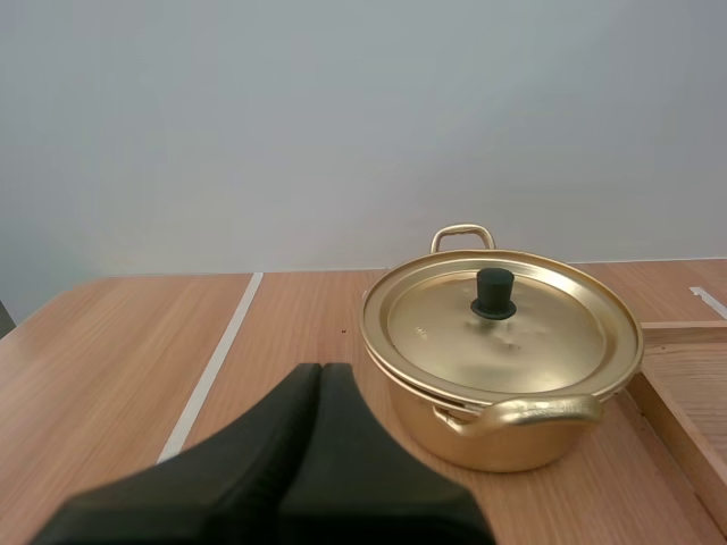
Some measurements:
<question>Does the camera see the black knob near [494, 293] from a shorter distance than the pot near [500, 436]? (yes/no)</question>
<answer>No.</answer>
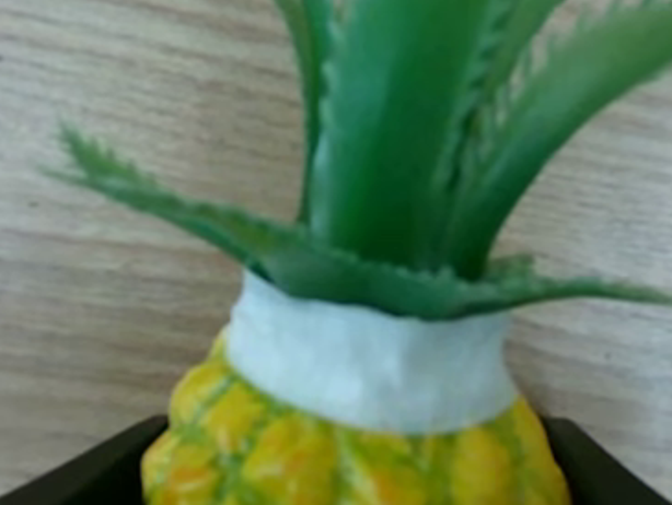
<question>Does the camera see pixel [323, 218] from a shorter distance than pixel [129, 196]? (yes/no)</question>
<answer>Yes.</answer>
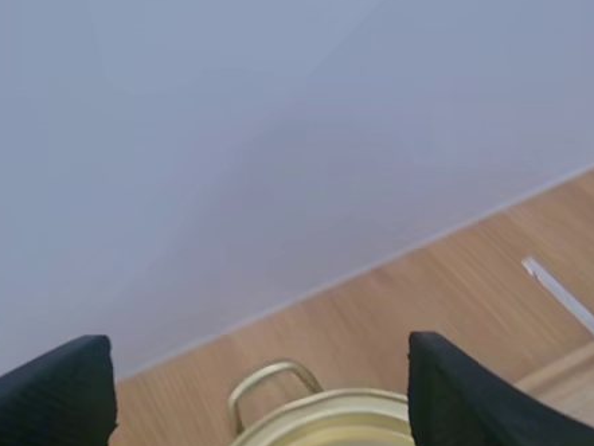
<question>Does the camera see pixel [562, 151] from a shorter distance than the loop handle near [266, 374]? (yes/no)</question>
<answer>No.</answer>
